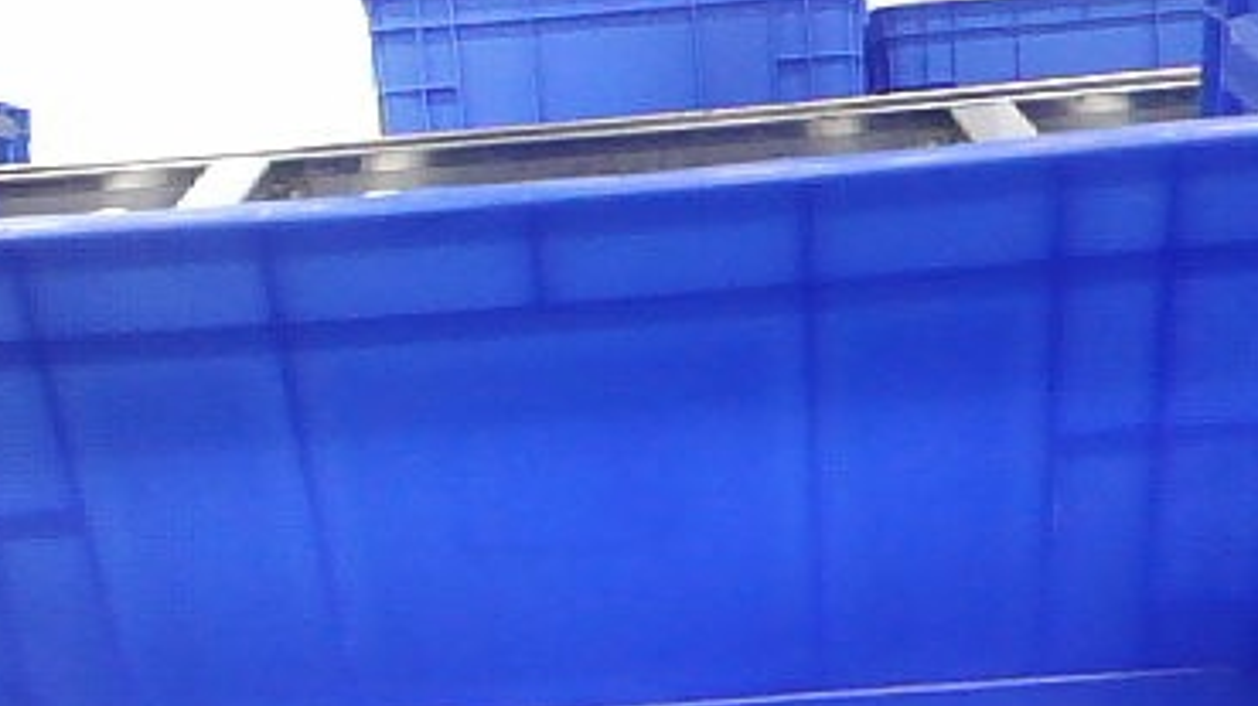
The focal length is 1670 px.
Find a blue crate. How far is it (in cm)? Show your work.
Position in the image: (734, 32)
Edge pixels: (378, 64), (860, 24)
Size in the image = √((860 − 378)² + (64 − 24)²) = 484 px
Physical size ≈ 42.6 cm
Depth = focal length × physical size / size in the image = 1670 × 42.6 / 484 = 147.0 cm
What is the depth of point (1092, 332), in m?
0.445
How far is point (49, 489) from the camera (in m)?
0.464
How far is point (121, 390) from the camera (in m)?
0.451
